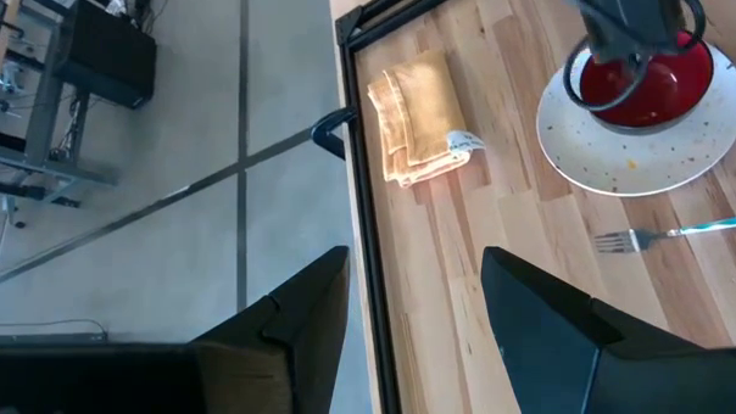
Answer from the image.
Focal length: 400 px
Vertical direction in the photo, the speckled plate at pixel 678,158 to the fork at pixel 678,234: down.
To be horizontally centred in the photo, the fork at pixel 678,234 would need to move left.
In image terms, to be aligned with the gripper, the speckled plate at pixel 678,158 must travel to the left.
